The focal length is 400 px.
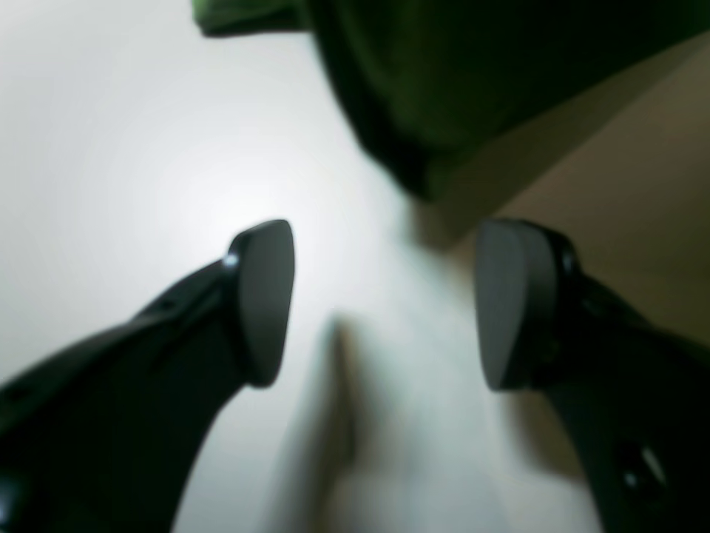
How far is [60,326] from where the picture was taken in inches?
5.60

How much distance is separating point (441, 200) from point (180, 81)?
0.122 meters

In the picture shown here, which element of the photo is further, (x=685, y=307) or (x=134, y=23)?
(x=134, y=23)

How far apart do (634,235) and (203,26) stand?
0.648ft

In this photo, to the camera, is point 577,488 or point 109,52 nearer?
point 577,488

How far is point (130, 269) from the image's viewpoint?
0.482ft

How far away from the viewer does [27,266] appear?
0.501 feet

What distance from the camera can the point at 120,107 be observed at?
0.577ft

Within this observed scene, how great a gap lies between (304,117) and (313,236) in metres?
0.052

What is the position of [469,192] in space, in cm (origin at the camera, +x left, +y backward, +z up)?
(-4.2, -14.3, 2.7)

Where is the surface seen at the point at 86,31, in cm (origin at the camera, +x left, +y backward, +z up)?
(12.3, -19.5, 10.8)

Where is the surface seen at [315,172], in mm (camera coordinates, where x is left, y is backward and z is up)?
(14, -153, 35)

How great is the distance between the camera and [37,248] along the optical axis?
0.509ft

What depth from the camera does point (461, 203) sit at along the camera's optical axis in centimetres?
14.2

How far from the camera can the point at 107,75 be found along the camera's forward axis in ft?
0.602

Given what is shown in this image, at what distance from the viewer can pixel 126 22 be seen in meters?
0.194

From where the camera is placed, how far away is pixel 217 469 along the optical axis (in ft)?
0.396

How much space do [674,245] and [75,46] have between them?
0.260m

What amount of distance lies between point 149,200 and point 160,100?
0.157 ft

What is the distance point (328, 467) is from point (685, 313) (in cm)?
12.1

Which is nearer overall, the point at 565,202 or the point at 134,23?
the point at 565,202
